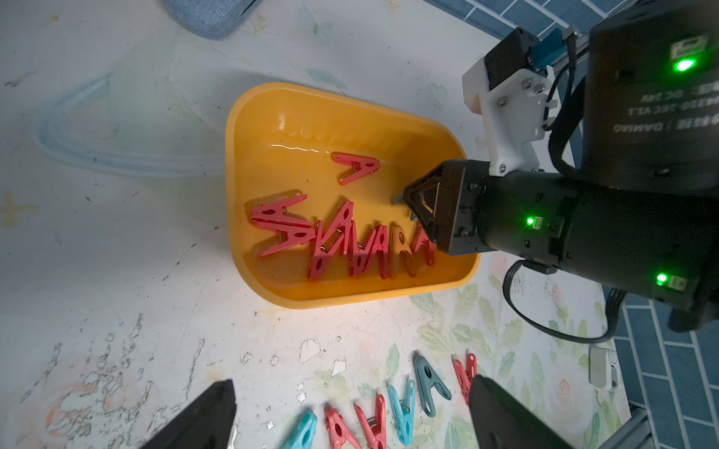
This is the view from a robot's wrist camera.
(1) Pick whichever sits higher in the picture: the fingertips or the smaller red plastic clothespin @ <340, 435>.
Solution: The fingertips are higher in the picture.
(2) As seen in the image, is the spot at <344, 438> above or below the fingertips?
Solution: The spot at <344, 438> appears below the fingertips in the image.
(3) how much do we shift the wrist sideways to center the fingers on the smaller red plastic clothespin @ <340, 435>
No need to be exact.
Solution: Best guess: 0.01 m left.
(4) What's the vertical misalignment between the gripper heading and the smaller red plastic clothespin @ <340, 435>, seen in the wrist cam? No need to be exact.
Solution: It's 0.17 m down.
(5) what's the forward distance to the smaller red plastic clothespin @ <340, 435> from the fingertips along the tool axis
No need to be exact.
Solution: 0.07 m along the approach axis.
